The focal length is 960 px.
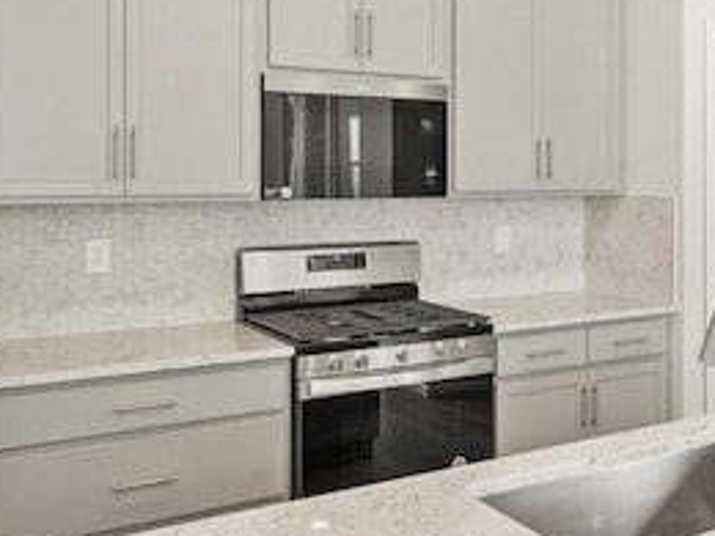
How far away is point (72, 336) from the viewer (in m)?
3.39

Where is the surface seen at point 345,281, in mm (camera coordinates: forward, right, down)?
(3784, -34, 46)

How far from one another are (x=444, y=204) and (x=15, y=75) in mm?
1768

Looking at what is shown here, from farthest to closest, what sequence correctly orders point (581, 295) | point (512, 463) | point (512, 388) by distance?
point (581, 295)
point (512, 388)
point (512, 463)

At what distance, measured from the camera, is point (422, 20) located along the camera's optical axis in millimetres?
3572

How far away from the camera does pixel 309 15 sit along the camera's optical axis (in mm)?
3361

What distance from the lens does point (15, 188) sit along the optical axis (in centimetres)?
301

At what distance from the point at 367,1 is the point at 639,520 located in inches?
88.4

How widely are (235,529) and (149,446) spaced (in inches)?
57.1

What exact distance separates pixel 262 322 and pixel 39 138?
0.95 meters

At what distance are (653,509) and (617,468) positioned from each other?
0.43 ft

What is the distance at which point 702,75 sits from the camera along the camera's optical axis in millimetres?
3705

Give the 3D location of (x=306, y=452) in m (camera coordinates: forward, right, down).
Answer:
(3.13, -0.14, 0.57)

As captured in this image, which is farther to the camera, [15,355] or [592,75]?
[592,75]

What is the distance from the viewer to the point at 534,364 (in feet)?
11.7

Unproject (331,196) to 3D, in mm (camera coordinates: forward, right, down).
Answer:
(3446, -81, -260)

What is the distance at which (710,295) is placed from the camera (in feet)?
12.2

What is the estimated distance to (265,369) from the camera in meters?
3.08

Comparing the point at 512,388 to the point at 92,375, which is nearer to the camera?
the point at 92,375

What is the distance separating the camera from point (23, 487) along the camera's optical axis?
2.82 m

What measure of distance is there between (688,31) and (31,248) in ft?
8.49

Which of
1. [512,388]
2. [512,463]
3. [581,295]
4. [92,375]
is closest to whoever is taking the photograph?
[512,463]
